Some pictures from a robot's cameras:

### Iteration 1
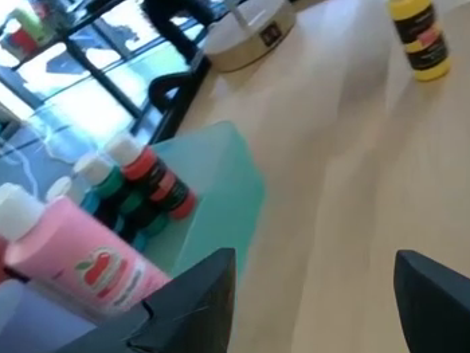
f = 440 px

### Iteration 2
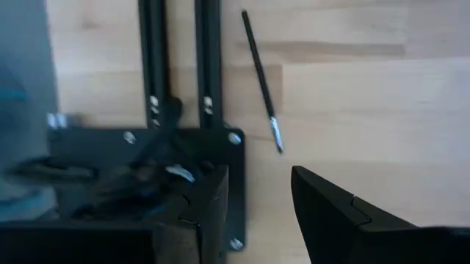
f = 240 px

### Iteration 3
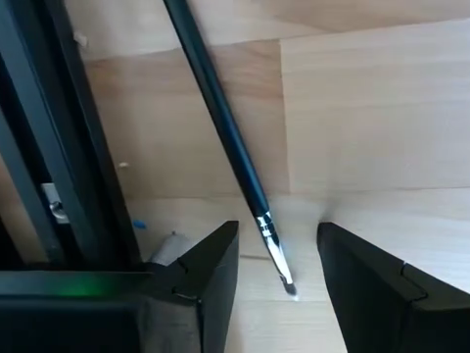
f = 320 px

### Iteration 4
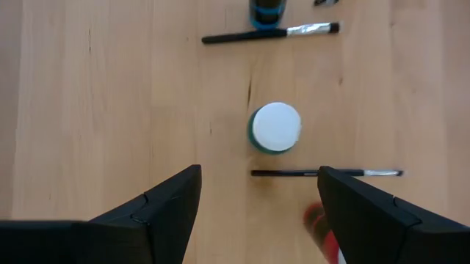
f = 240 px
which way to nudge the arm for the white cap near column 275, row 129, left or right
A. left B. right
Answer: B
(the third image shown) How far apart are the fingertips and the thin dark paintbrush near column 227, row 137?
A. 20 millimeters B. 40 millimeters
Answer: B
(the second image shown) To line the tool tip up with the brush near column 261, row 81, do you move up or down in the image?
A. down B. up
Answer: B
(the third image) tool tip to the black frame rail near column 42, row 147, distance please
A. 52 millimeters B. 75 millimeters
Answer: B
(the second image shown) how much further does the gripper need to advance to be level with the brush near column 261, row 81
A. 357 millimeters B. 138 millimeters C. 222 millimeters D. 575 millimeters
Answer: B
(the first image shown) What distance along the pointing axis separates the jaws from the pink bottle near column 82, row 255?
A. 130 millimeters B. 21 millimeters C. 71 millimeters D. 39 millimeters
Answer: A
